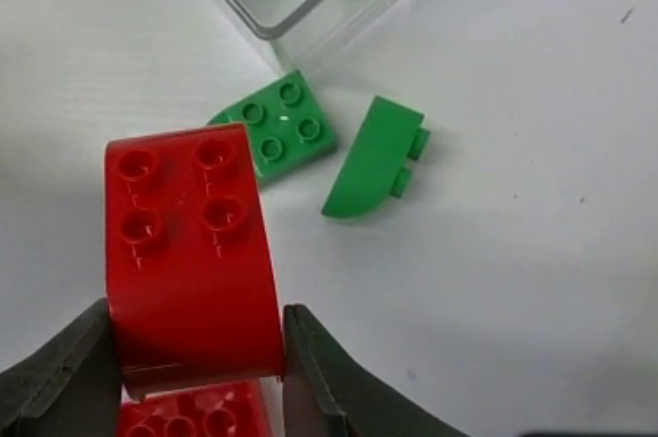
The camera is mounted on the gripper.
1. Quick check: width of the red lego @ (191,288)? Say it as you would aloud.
Three centimetres
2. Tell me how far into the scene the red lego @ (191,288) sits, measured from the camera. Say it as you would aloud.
Thirteen centimetres
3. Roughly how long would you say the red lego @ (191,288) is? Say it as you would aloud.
Five centimetres
